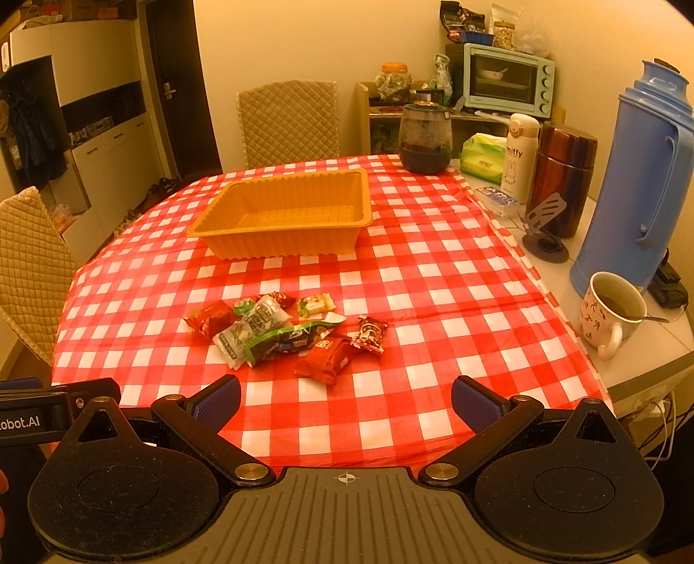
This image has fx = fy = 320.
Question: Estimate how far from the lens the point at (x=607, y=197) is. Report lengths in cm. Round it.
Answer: Approximately 31 centimeters.

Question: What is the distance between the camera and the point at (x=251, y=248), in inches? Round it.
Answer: About 18 inches.

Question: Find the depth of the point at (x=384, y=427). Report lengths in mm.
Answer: Close to 278 millimeters.

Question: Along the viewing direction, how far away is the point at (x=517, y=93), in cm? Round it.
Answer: 107 centimeters.

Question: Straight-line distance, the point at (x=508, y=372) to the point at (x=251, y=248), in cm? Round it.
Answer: 38 centimeters

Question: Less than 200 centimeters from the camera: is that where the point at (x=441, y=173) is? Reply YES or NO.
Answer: YES

